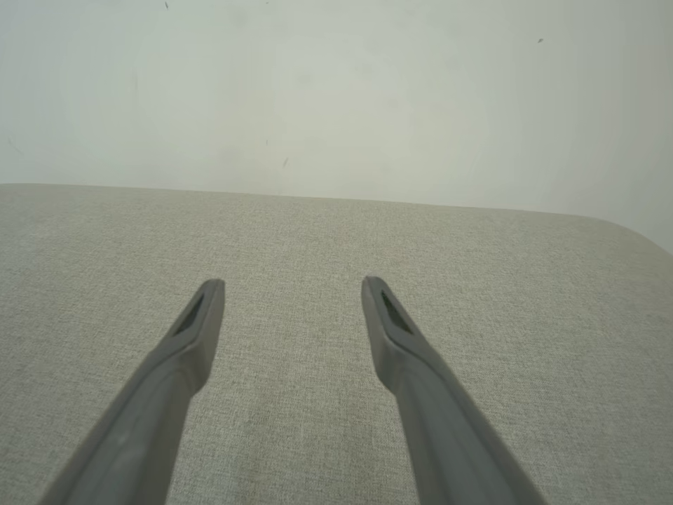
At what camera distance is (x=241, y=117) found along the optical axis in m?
0.612

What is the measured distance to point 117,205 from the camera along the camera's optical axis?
406 millimetres

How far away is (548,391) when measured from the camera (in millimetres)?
214

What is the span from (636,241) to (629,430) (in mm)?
324

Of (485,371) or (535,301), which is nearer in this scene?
(485,371)

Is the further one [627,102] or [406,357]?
[627,102]

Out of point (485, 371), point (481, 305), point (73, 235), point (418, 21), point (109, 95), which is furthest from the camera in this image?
point (109, 95)

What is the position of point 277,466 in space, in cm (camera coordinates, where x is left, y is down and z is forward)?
(3.0, 11.1, 16.7)

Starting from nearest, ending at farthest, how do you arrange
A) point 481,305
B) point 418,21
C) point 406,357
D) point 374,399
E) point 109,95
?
point 406,357, point 374,399, point 481,305, point 418,21, point 109,95

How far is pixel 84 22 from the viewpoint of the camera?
552 mm

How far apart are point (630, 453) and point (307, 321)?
0.201 metres

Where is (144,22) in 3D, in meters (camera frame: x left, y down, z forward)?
(0.314, -0.378, 0.550)

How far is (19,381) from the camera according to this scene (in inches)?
7.45

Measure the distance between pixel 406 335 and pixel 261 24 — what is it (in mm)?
611

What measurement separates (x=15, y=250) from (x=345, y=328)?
0.330m

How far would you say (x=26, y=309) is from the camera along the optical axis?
0.776 feet

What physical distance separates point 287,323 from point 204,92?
52.1 centimetres

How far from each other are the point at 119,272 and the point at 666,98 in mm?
793

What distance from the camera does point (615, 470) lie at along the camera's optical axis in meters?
0.176

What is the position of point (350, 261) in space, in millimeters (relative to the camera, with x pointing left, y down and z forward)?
(-12, 8, 318)

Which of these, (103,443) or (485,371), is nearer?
(103,443)

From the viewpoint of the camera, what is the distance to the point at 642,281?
333 mm

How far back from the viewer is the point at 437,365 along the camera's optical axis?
0.076m
